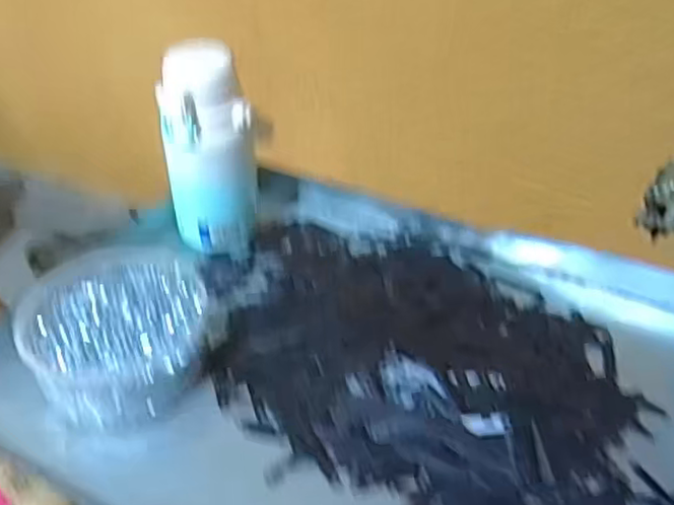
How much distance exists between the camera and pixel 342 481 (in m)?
0.49

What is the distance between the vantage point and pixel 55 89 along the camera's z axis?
2.22m

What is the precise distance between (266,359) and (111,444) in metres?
0.14

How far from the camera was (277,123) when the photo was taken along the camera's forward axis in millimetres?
1685

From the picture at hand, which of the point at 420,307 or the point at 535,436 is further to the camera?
the point at 420,307

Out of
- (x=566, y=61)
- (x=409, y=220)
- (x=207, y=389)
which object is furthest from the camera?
(x=566, y=61)

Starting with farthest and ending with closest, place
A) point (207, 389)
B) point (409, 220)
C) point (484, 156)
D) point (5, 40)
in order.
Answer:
point (5, 40) > point (484, 156) > point (409, 220) > point (207, 389)

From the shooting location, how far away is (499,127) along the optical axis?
144.2 centimetres

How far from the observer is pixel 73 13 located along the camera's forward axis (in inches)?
80.18

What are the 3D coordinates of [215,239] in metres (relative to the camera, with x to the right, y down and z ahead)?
(-0.126, -0.013, 0.706)

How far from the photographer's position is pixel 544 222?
1461 millimetres

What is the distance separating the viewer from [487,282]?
2.163ft

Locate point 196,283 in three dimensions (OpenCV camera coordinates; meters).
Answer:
(-0.121, 0.027, 0.584)

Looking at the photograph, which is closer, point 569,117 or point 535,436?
point 535,436

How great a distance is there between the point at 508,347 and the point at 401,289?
0.353ft

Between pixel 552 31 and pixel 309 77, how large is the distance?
55.7cm

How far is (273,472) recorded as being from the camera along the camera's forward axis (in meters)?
0.50

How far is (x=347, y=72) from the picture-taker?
5.063 ft

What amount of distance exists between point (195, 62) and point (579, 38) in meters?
0.91

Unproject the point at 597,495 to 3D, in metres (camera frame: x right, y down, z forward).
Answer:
(0.182, 0.170, 0.478)

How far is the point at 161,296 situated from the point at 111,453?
0.438 ft

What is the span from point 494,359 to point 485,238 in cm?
17.8

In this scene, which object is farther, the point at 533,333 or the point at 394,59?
the point at 394,59
